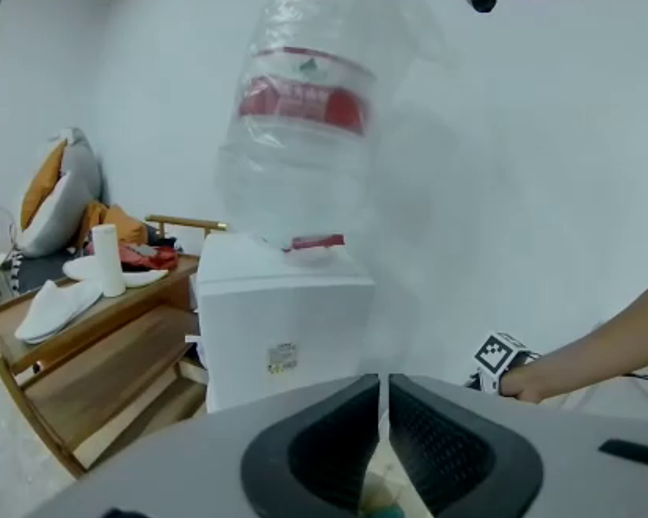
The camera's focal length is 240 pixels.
For this image, determine the depth of the point at 215,383. Measure in centimetres. Digits only.
36.5
For this image, determine the depth of the point at 441,51. Measure in centimetres. Digits only.
43.4
For this image, determine the depth of the point at 440,286. Measure in centimetres. Digits only.
60.5
For this image, determine the depth of the point at 222,306. Measure in centimetres. Digits only.
32.0
For this image, determine the depth of the point at 369,143. Measure in centimetres. Digits only.
35.3
For this image, determine the depth of the point at 302,171. Measure in centimetres. Digits only.
32.9
